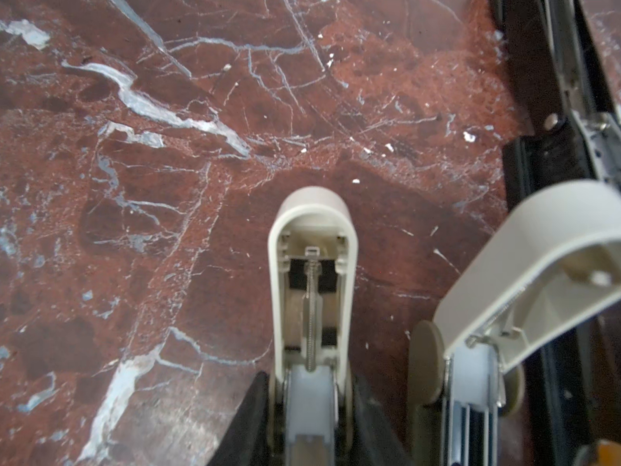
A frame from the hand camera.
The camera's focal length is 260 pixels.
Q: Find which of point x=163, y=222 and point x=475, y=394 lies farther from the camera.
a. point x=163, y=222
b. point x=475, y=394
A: a
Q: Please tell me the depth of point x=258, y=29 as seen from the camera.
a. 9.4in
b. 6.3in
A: b
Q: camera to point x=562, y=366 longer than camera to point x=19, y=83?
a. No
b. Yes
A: a
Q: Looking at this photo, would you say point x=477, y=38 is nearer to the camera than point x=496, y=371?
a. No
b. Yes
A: a
